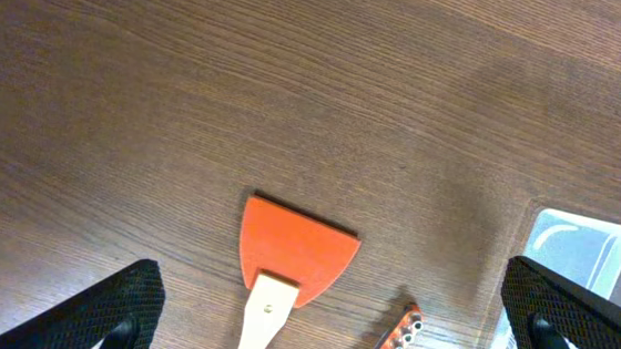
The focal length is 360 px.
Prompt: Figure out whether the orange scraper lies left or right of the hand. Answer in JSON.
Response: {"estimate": "left"}

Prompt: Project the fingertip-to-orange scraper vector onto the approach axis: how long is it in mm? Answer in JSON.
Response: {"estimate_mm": 156}

